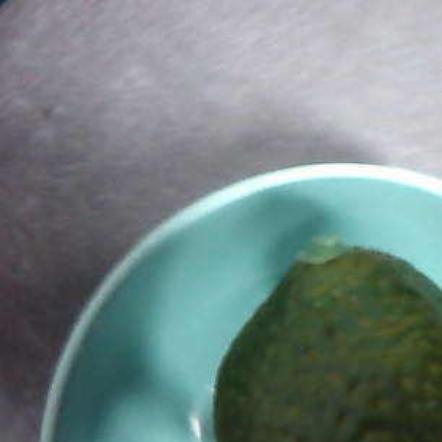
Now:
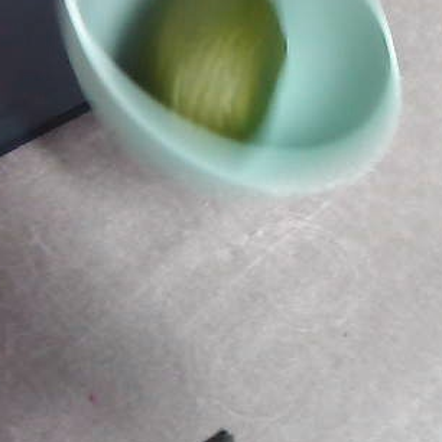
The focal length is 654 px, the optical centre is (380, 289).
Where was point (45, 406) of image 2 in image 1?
out of view
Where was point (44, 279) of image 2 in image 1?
out of view
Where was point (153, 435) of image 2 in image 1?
out of view
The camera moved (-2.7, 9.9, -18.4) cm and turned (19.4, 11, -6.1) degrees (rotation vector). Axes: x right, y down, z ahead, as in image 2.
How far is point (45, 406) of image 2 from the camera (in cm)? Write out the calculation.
In image 1: out of view, so can't triangulate
Depth ≈ 27.5 cm
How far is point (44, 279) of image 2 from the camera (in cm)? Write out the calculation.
In image 1: out of view, so can't triangulate
Depth ≈ 29.1 cm
